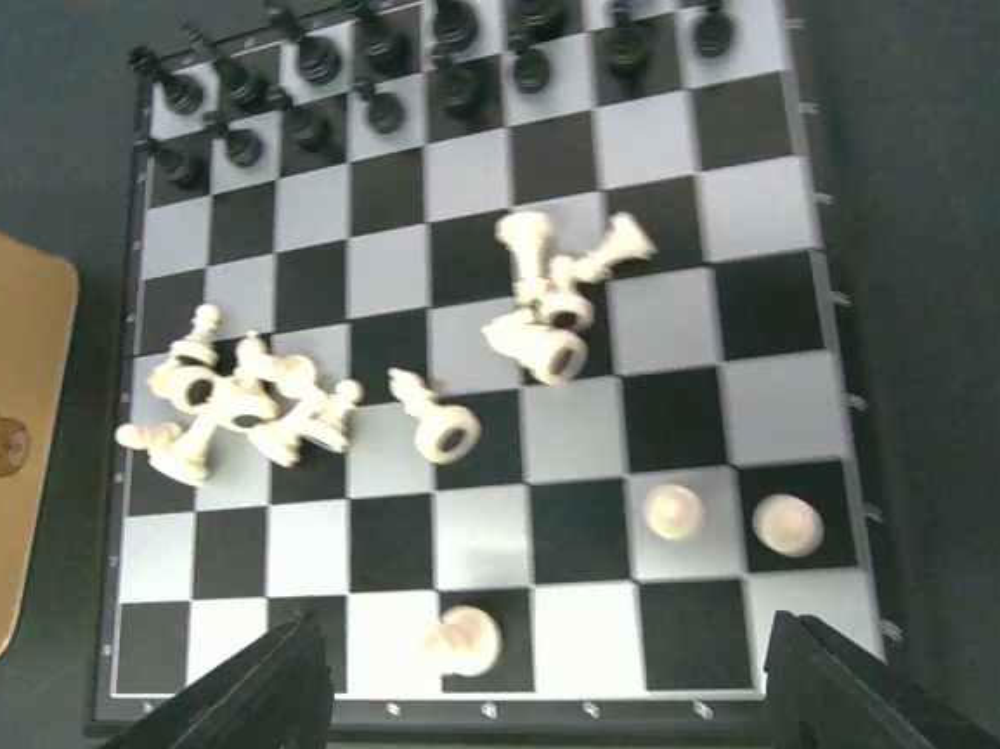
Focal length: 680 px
object width the small cream pawn at pixel <463, 640> (cm):
2
the small cream pawn at pixel <463, 640> depth (cm):
20
distance camera to the black-and-white checkered chessboard at pixel <359, 255> (cm):
25
